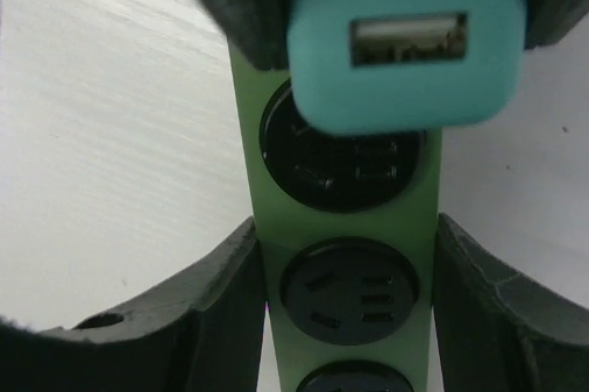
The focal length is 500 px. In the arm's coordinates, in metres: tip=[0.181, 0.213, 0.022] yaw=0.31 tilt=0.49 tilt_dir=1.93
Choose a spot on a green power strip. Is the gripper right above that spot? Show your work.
Green power strip: at (293, 227)
Where the gripper would land: (349, 222)
Offset right in the picture ≈ -0.013 m
Offset up in the picture ≈ 0.012 m
Picture right, in the arm's axes = (cos(yaw), sin(yaw)) = (cos(0.31), sin(0.31)) = (0.952, 0.305)
Picture up, in the arm's axes = (-sin(yaw), cos(yaw)) = (-0.305, 0.952)
Move = offset right × picture right + offset up × picture up = -0.013 × (0.952, 0.305) + 0.012 × (-0.305, 0.952) = (-0.016, 0.007) m
Goal = tip + move = (0.181, 0.213) + (-0.016, 0.007) = (0.165, 0.220) m
Length of the move = √((-0.016)² + 0.007²) = 0.017 m
Lined up (within 0.02 m)? 0.017 < 0.02, so yes
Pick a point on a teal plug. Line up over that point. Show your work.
Teal plug: at (406, 18)
Where the gripper would land: (349, 222)
Offset right in the picture ≈ 0.009 m
Offset up in the picture ≈ 0.067 m
Picture right, in the arm's axes = (cos(yaw), sin(yaw)) = (cos(0.31), sin(0.31)) = (0.952, 0.305)
Picture up, in the arm's axes = (-sin(yaw), cos(yaw)) = (-0.305, 0.952)
Move = offset right × picture right + offset up × picture up = 0.009 × (0.952, 0.305) + 0.067 × (-0.305, 0.952) = (-0.012, 0.067) m
Goal = tip + move = (0.181, 0.213) + (-0.012, 0.067) = (0.169, 0.280) m
Length of the move = √((-0.012)² + 0.067²) = 0.068 m
Already lined up (within 0.02 m)? 0.068 ≥ 0.02, so no
